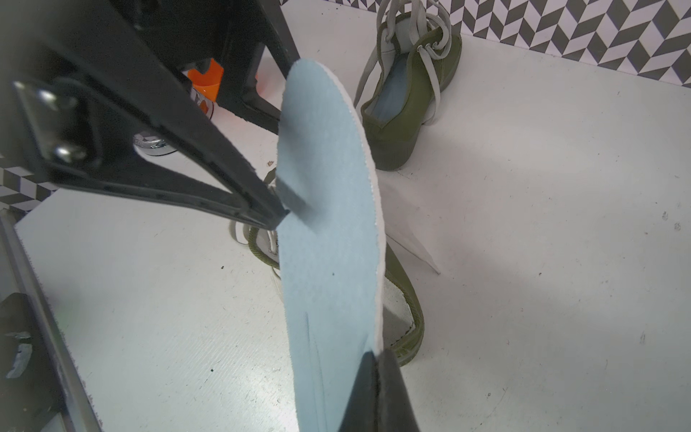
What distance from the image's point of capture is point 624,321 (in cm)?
21.0

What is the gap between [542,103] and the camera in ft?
1.095

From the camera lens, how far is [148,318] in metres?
0.288

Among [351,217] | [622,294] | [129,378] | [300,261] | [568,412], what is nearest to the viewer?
[351,217]

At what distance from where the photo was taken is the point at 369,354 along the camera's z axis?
0.081m

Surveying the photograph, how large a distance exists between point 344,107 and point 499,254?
0.777ft

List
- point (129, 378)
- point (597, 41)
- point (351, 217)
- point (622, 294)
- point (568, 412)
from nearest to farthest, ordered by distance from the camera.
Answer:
point (351, 217) → point (568, 412) → point (622, 294) → point (129, 378) → point (597, 41)

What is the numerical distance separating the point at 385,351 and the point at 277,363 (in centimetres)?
20.6

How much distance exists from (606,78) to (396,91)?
0.977 feet

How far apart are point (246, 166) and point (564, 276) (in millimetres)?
289

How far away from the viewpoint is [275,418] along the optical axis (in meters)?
0.222

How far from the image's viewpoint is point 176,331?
27.6 cm

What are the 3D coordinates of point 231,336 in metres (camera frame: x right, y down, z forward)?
(-0.133, 0.117, 0.264)

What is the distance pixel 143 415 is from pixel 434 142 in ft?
1.435

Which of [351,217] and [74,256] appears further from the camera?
[74,256]

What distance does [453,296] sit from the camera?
240mm

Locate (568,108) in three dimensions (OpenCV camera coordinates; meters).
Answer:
(0.289, -0.142, 0.325)

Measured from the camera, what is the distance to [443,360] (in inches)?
8.55

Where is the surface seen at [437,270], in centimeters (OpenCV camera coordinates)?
(8.7, 4.7, 25.1)

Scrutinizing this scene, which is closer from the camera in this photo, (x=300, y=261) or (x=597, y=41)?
(x=300, y=261)

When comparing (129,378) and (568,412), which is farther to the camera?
(129,378)

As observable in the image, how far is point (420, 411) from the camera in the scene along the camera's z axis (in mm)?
204

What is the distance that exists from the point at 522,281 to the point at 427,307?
95 millimetres
